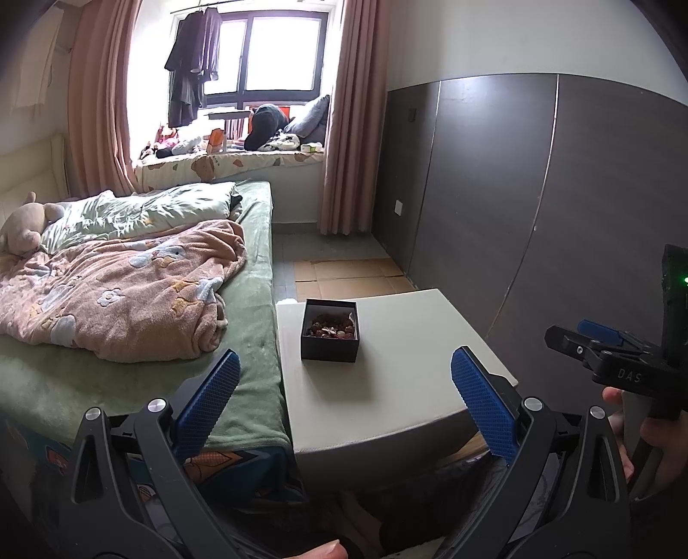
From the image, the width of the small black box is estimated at 11.8 cm.
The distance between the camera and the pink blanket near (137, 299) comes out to 43.6 cm.
